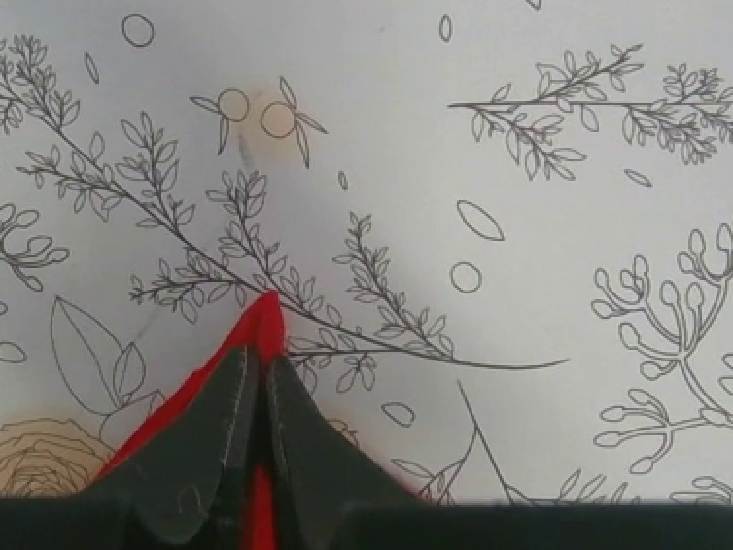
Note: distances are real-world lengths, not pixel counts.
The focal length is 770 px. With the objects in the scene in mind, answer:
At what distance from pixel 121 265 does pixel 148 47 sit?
0.139 feet

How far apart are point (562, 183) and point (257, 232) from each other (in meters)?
0.060

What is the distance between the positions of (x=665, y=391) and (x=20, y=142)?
13.8 cm

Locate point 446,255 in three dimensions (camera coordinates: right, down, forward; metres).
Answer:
(0.015, -0.004, 0.153)

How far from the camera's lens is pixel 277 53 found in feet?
0.473

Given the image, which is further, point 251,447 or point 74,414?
point 74,414

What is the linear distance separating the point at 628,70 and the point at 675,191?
2.5 centimetres

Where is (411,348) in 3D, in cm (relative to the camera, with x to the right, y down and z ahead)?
(0.9, 1.5, 15.5)

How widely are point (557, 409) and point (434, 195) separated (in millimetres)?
50

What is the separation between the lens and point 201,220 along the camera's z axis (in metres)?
0.147

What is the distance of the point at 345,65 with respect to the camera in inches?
5.74

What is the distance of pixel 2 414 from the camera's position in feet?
0.486

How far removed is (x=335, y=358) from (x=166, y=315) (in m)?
0.035

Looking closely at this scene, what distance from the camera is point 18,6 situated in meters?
0.138

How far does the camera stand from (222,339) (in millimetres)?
151

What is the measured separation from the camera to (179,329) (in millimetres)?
149

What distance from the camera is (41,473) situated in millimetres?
151

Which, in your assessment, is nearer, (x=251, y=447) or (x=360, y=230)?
(x=251, y=447)

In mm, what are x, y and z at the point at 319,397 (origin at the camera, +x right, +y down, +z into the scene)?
(-10, 25, 154)

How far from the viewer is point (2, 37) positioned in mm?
138
